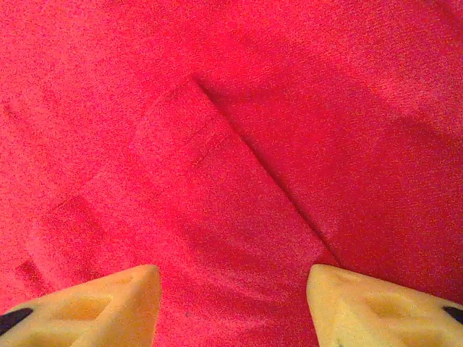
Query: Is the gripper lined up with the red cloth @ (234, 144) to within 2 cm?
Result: No.
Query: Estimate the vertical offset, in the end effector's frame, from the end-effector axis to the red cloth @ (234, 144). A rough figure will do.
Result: 0.04 m up.
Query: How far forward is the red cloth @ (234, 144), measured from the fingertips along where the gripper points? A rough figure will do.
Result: 0.02 m.
